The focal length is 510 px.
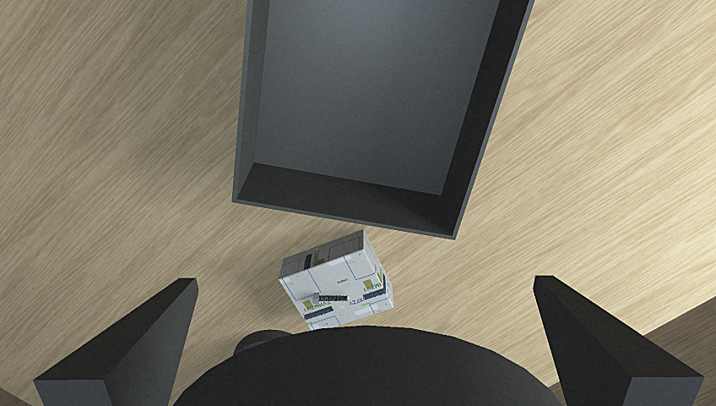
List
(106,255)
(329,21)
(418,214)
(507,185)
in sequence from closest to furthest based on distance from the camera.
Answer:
(329,21), (418,214), (507,185), (106,255)

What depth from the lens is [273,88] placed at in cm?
41.0

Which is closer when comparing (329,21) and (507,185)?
(329,21)

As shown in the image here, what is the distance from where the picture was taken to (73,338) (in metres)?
0.55

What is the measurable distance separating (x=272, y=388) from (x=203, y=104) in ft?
1.25

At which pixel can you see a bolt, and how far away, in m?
(327, 298), 0.463 m

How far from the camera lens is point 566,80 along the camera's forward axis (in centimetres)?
40.7

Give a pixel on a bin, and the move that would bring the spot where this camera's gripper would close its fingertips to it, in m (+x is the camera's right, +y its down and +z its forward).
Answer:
[371,106], offset (0.009, -0.103, 0.259)

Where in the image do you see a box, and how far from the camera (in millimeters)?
(337, 277), 460 millimeters

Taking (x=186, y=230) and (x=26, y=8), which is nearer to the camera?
(x=26, y=8)

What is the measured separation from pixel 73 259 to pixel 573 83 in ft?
1.59

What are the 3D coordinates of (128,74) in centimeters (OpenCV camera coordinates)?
(-18.5, -10.4, 40.9)

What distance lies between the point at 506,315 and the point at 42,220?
461mm

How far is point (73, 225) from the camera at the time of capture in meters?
0.48

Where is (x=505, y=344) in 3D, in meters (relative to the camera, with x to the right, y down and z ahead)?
(0.157, 0.151, 0.542)

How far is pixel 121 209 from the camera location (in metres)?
0.47

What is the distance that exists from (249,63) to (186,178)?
157mm

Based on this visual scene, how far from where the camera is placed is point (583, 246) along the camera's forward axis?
48.1 centimetres

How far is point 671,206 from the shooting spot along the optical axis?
0.46 metres

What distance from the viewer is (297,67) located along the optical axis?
1.318 ft
